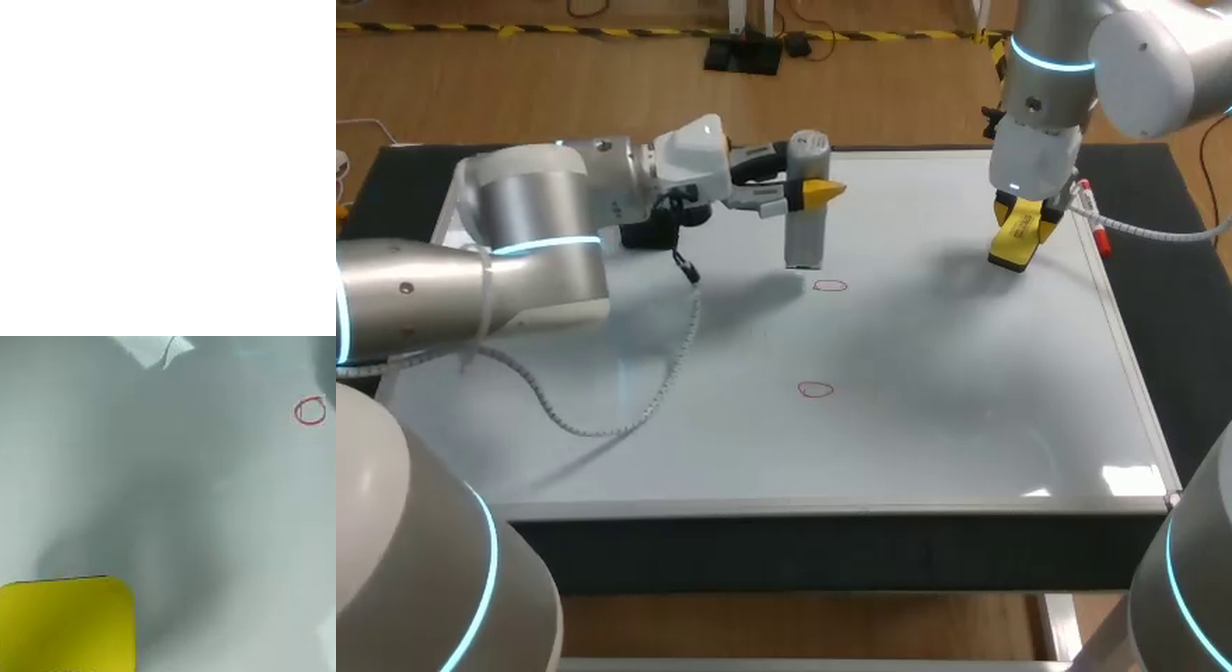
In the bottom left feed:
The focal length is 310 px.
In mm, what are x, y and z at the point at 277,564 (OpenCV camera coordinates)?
(69, 33, 185)

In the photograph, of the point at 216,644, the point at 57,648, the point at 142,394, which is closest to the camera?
the point at 57,648

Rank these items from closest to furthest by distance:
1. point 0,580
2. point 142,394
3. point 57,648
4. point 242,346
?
1. point 57,648
2. point 0,580
3. point 142,394
4. point 242,346

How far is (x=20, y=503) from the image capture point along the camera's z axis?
151 millimetres

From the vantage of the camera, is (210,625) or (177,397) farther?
(177,397)

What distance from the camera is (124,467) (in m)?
0.171

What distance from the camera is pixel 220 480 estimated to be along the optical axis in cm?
18.5

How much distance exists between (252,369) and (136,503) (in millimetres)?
142

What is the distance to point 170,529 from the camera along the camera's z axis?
170mm

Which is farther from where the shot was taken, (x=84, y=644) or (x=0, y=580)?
(x=0, y=580)

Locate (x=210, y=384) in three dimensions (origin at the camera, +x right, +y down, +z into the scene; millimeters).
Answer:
(33, -81, 201)

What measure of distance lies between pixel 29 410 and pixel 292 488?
169 mm

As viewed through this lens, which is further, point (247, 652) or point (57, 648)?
point (247, 652)

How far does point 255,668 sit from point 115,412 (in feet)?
0.560

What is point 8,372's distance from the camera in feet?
0.549

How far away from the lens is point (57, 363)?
0.580ft

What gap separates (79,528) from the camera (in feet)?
0.513

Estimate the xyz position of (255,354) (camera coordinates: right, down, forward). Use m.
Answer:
(0.076, -0.119, 0.223)

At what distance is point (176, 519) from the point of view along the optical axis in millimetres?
172

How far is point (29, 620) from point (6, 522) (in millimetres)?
83

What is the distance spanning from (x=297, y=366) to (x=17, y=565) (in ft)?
0.862

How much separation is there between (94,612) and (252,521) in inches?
4.92

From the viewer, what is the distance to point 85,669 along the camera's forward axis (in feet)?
0.266
